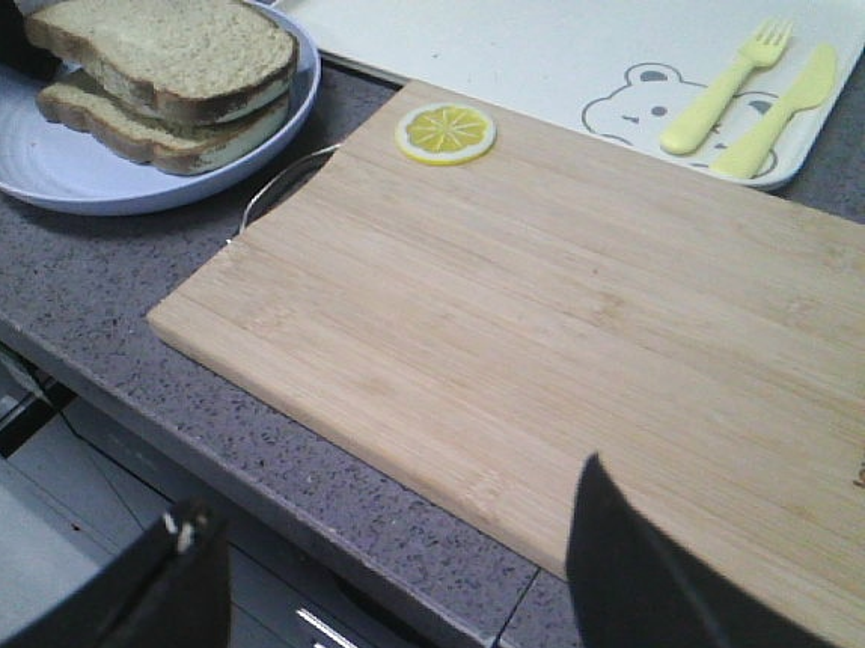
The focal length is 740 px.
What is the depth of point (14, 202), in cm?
44.9
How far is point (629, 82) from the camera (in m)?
0.486
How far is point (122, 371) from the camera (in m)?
0.362
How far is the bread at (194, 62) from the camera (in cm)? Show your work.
Real size: about 13.4 cm
Endpoints: (71, 62), (296, 62)
Apparent size = 296 - 71 = 225 px
Depth = focal length * real size / apparent size = 740 * 13.4 / 225 = 44.1 cm
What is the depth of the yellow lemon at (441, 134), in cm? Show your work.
Real size: about 5.8 cm
Endpoints: (395, 134), (495, 134)
Apparent size = 495 - 395 = 100 px
Depth = focal length * real size / apparent size = 740 * 5.8 / 100 = 42.9 cm
